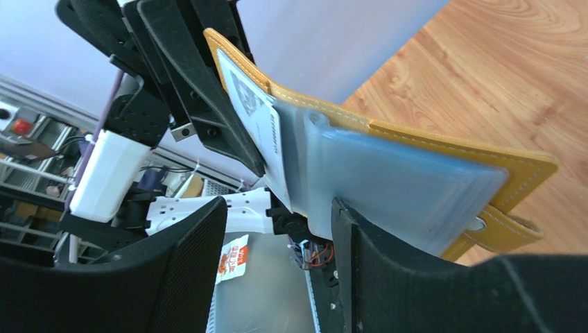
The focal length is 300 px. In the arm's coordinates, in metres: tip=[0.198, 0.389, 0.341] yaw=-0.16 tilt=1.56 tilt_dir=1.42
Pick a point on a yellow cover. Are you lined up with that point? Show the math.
Yellow cover: pixel (509, 232)
Where the gripper would land if lowered vertically: (314, 221)
Gap right in the image ≈ 0.077 m
Gap up in the image ≈ -0.024 m
Image right, in the arm's axes = (cos(yaw), sin(yaw)) = (cos(-0.16), sin(-0.16)) = (0.987, -0.159)
Image up, in the arm's axes = (-sin(yaw), cos(yaw)) = (0.159, 0.987)
Move = gap right · image right + gap up · image up = 0.077 · (0.987, -0.159) + (-0.024) · (0.159, 0.987) = (0.072, -0.036) m
New position = tip + move = (0.198, 0.389) + (0.072, -0.036) = (0.270, 0.353) m
Length of the move = √(0.072² + (-0.036)²) = 0.080 m
Lined up (within 0.02 m)? 0.080 ≥ 0.02, so no
